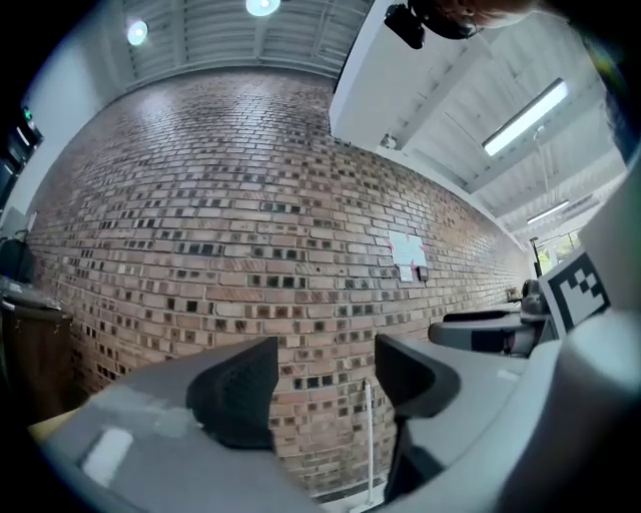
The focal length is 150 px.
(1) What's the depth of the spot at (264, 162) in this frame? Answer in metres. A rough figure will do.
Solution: approx. 0.76 m
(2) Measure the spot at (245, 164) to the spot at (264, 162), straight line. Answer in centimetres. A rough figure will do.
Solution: approx. 11 cm
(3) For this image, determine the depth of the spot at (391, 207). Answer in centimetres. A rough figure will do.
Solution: approx. 93 cm
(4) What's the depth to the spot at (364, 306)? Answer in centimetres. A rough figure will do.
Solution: approx. 68 cm
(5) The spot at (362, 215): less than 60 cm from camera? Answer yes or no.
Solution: no
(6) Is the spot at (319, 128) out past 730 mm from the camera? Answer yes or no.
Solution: yes
